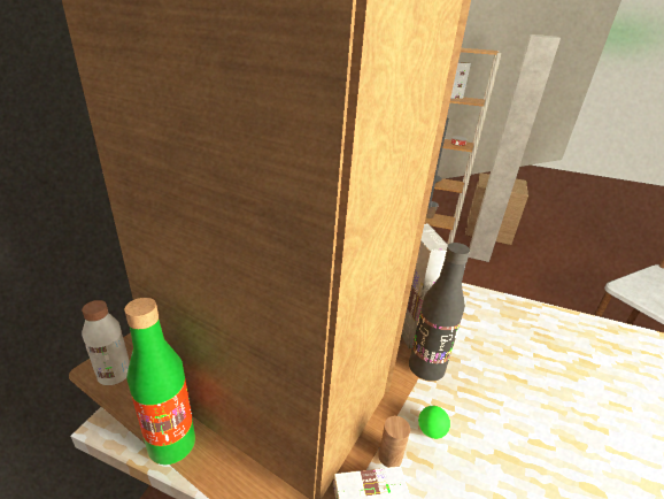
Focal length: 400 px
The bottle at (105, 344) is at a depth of 56cm.
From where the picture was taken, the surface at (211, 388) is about 49cm away.
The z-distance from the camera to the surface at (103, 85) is 35cm.
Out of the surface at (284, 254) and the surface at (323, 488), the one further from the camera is the surface at (323, 488).
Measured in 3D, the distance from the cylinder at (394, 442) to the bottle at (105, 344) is 41cm.
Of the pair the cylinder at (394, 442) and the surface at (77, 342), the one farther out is the surface at (77, 342).
